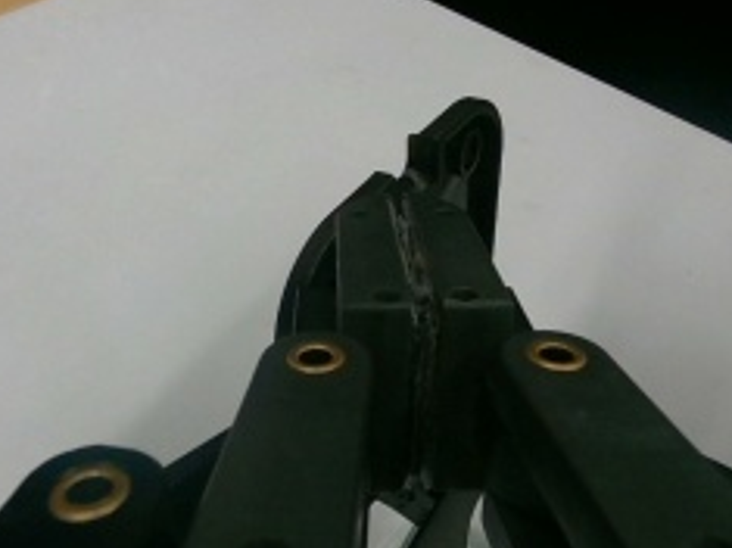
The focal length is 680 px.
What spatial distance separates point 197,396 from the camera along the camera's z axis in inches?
9.98

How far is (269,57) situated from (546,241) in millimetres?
201

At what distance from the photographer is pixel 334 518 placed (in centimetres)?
5.5

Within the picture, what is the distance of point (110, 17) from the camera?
406mm

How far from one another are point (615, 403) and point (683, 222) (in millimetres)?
356

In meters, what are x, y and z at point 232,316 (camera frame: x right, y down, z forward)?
(-0.056, 0.017, 0.281)

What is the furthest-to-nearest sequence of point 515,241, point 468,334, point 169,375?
point 515,241, point 169,375, point 468,334

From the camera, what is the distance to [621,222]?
1.236ft

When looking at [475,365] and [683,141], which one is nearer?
[475,365]

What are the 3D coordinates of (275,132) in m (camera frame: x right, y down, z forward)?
(-0.049, -0.077, 0.365)

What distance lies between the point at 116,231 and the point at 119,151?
2.21 inches

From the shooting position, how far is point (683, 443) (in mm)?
63

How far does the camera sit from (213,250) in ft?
0.988

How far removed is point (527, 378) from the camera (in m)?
0.074

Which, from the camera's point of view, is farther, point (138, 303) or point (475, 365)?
point (138, 303)

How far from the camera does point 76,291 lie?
271 mm

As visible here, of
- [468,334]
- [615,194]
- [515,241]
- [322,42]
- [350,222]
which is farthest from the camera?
[322,42]

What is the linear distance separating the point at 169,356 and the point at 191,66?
0.201 m

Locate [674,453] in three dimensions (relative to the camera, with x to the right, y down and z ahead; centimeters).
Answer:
(2.8, 1.6, 6.3)

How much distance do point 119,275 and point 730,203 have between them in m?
0.349

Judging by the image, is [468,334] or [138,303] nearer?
[468,334]

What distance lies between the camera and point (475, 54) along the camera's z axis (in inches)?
18.40

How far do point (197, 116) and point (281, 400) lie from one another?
0.317m
